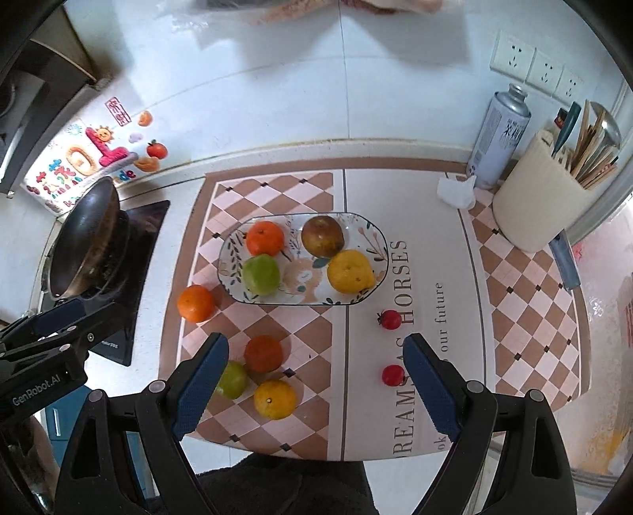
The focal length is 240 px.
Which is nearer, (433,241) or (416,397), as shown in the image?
(416,397)

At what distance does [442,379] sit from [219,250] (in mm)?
434

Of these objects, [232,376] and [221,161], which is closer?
[232,376]

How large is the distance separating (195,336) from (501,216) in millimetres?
610

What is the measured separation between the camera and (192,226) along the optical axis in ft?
1.543

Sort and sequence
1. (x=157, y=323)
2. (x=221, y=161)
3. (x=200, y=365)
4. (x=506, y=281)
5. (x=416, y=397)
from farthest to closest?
(x=221, y=161), (x=157, y=323), (x=506, y=281), (x=416, y=397), (x=200, y=365)

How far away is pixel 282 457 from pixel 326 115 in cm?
59.3

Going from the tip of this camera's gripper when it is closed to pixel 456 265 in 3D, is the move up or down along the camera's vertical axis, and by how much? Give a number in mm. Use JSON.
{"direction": "up", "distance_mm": 43}

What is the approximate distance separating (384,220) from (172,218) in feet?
1.517

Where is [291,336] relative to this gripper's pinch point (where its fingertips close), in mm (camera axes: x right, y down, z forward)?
(-37, 66, 230)

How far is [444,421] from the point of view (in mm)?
64

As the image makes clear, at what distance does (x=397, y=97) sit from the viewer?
0.343 metres

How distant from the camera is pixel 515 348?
0.961 feet

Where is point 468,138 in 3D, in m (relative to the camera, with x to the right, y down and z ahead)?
(0.334, -0.282, 0.396)

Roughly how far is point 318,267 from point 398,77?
0.362 m

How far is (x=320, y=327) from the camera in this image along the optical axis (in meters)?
0.359

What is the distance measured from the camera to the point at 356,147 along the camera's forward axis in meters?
0.459

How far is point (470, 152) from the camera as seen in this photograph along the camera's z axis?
0.421m

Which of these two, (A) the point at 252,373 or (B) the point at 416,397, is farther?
(A) the point at 252,373

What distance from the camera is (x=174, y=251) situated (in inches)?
17.80

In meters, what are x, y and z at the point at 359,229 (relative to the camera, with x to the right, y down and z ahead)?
(0.073, -0.066, 0.395)

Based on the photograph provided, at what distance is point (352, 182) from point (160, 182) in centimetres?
49.9

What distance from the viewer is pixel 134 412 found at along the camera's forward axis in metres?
0.054

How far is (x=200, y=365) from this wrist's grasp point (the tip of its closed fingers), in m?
0.065

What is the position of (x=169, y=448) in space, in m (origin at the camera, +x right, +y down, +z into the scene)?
(-0.039, 0.049, 0.044)

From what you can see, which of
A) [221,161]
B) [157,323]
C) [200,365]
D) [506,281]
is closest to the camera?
[200,365]

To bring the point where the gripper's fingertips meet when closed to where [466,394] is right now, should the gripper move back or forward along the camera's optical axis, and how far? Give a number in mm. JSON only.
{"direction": "back", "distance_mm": 65}
